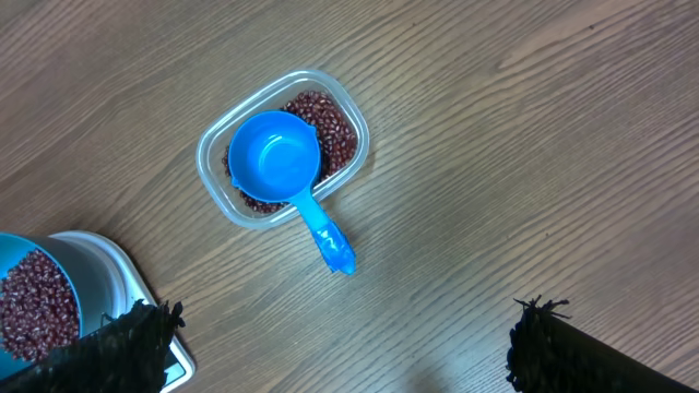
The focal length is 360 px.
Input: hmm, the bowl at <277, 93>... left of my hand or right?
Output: left
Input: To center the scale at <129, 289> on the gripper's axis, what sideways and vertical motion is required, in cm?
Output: left 24.6, then down 19.0
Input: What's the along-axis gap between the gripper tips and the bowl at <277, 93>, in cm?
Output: 28.6
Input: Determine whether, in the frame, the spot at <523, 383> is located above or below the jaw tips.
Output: below
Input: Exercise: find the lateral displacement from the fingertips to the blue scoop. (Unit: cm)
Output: left 7.7
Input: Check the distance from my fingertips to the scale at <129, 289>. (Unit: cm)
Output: 39.4
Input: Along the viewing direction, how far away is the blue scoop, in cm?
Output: 37.5
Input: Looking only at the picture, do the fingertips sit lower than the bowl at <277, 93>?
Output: yes
